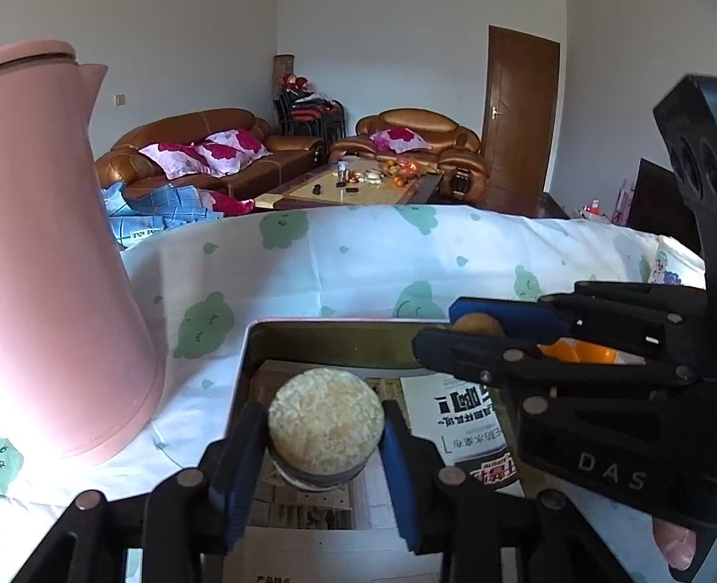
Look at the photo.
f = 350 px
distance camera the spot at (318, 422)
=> Depth: 10.2 cm.
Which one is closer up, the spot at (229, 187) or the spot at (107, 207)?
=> The spot at (107, 207), by the look of it.
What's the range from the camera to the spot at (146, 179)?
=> 187.0 cm.
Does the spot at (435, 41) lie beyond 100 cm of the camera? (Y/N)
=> Y
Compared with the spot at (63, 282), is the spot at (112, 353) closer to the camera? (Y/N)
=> N
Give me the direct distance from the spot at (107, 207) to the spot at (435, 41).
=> Around 396.8 cm, point to point.
